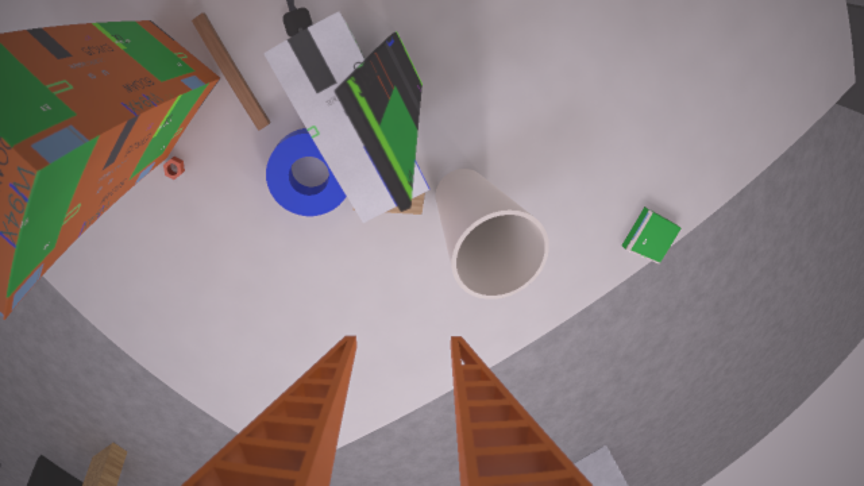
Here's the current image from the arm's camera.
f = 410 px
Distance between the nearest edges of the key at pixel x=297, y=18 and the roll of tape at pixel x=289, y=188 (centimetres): 7
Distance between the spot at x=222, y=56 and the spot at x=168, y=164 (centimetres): 10
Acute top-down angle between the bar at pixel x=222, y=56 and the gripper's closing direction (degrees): 64
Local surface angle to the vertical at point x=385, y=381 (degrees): 90
